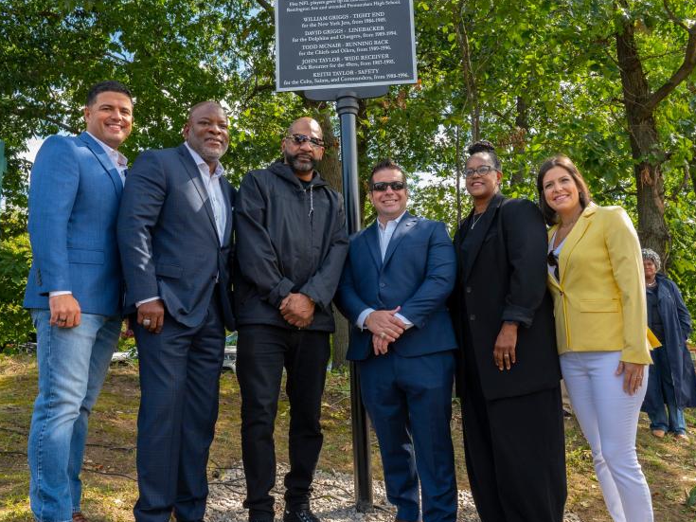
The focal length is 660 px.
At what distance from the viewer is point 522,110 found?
11797 millimetres

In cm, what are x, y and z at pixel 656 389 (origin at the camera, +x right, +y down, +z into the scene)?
(378, 158, 807)

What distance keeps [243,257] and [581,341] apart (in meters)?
1.91

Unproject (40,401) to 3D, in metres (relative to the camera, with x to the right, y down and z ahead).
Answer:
(-1.53, 0.70, 3.26)

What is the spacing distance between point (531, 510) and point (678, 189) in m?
10.7

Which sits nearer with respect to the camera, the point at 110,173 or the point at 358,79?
the point at 110,173

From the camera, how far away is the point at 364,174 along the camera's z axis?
1291 cm

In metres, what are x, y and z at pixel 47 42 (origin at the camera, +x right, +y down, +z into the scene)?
(-5.64, -4.11, 12.25)

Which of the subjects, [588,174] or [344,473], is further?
[588,174]

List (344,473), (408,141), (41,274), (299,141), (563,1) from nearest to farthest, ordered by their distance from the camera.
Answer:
(41,274), (299,141), (344,473), (563,1), (408,141)

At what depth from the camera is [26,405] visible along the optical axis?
645 cm

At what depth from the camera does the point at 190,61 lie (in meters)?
12.4

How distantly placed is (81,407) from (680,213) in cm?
973

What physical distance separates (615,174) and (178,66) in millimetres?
7816

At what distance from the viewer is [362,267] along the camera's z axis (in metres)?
4.13

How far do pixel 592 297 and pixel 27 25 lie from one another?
40.3 feet

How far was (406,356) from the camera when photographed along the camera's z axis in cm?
382

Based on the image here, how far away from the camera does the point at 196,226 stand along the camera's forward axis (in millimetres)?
3643

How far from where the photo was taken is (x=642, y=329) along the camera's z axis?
3.44 metres

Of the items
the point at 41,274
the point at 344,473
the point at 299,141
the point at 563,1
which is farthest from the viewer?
the point at 563,1

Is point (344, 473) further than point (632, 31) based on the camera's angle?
No

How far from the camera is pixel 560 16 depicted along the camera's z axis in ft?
28.7

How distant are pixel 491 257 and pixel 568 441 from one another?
404 cm
